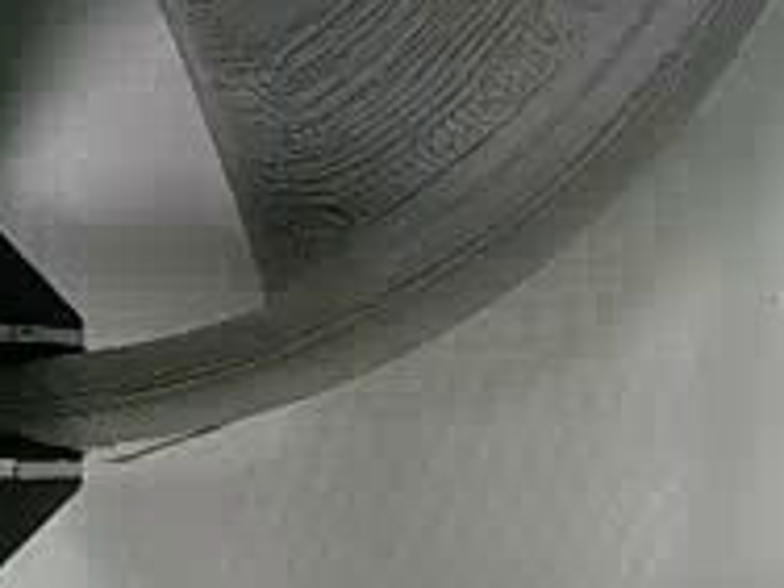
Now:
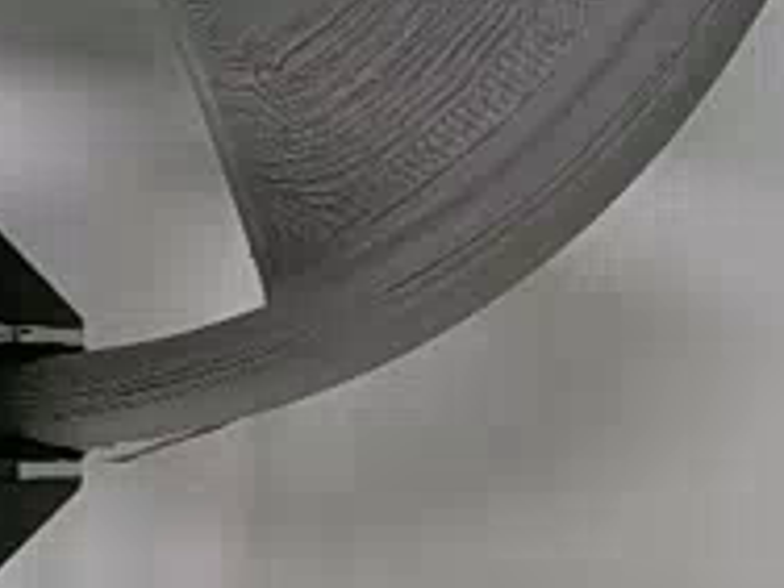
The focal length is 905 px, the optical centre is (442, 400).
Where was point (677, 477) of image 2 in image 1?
out of view
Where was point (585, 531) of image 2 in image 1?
out of view
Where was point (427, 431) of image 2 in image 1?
out of view
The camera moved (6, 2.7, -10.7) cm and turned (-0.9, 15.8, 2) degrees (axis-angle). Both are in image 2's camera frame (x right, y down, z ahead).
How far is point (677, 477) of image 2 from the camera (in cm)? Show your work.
In image 1: out of view, so can't triangulate
Depth: about 33.7 cm
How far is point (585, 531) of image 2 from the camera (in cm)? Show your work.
In image 1: out of view, so can't triangulate
Depth: about 32.6 cm
